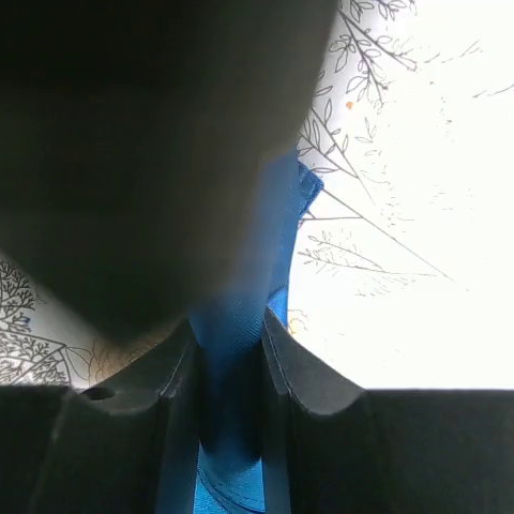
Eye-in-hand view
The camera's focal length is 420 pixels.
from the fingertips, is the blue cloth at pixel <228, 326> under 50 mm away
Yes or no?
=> yes
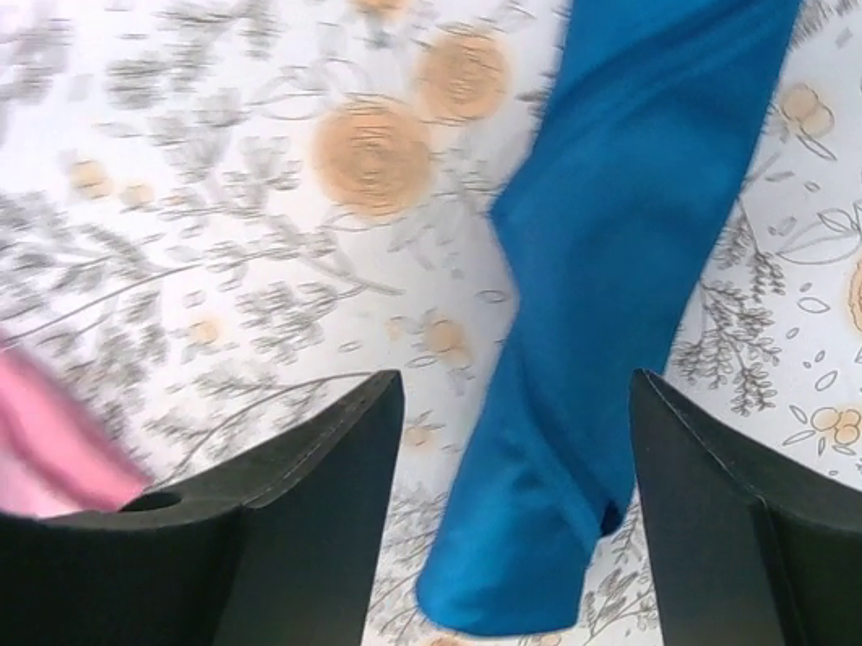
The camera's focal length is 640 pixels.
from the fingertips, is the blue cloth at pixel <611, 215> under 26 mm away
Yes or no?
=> no
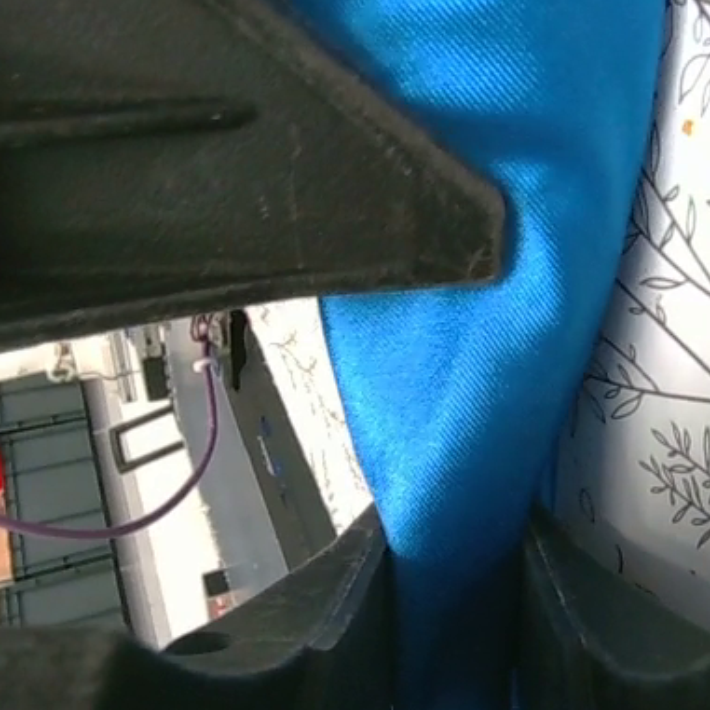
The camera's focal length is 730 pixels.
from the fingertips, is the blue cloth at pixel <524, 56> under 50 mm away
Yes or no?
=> no
